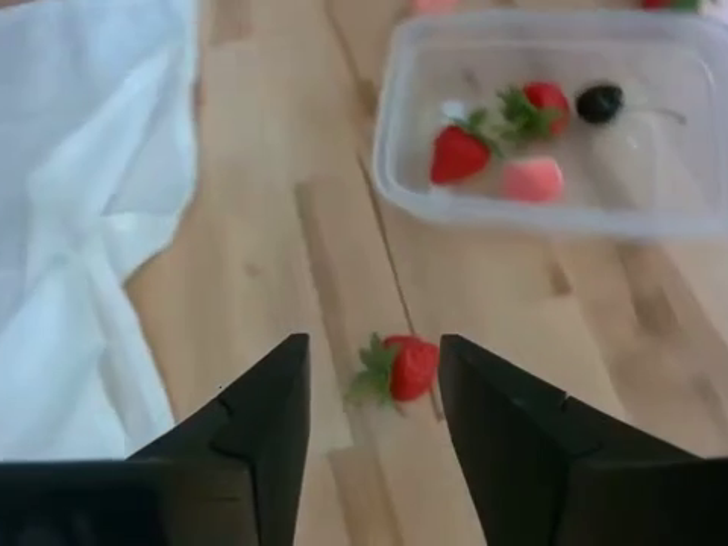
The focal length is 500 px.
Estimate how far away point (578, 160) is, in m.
0.283
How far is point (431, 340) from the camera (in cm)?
26.0
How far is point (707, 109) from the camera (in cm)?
24.7
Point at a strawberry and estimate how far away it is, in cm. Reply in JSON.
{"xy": [405, 366], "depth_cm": 22.8}
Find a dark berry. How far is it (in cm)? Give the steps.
Location: (599, 103)
Edges: (577, 103), (622, 103)
Span in the image = 622 − 577 = 45 px
Real span ≈ 2.3 cm
Distance from the camera = focal length × real span ÷ span in the image = 500 × 2.3 ÷ 45 = 25.6 cm
